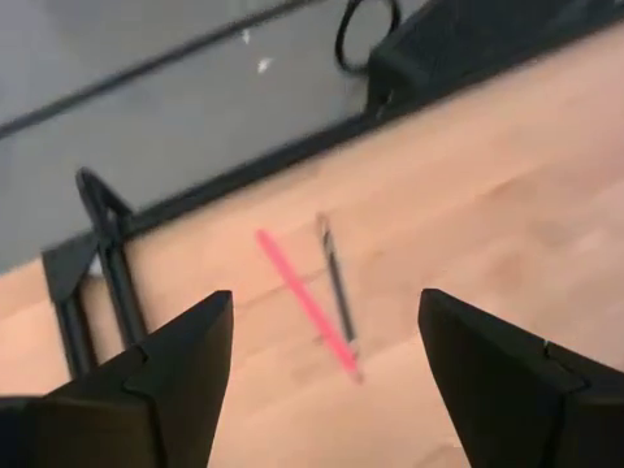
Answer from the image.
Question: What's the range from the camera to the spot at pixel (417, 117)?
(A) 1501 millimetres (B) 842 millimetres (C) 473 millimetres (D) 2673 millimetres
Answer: (C)

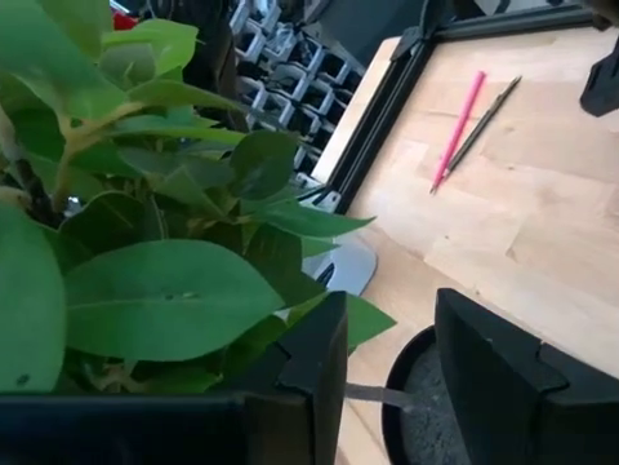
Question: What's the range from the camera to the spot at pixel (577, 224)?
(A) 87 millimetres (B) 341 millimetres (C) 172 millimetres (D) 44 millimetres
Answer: (B)

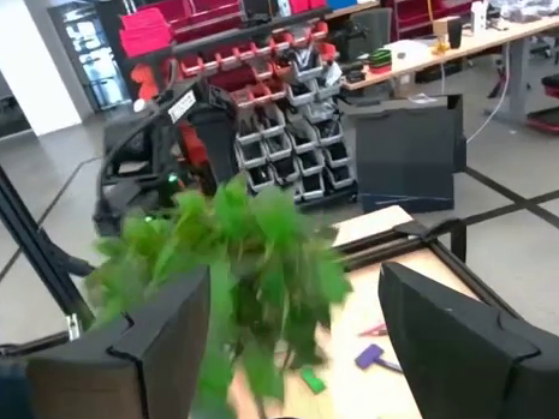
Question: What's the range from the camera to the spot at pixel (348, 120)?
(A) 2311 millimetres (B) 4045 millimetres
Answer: (A)

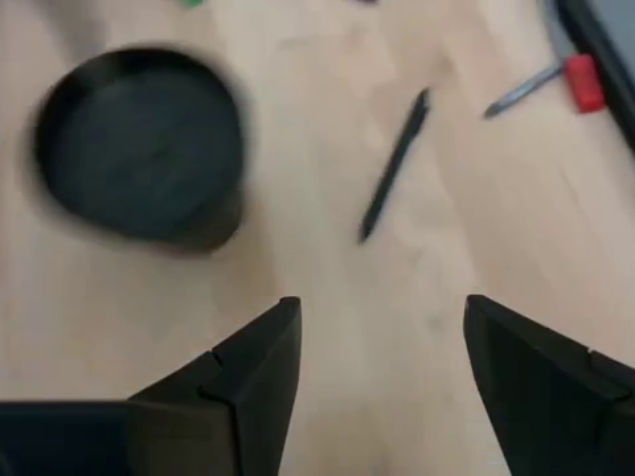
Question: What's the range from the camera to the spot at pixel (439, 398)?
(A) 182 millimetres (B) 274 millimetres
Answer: (B)

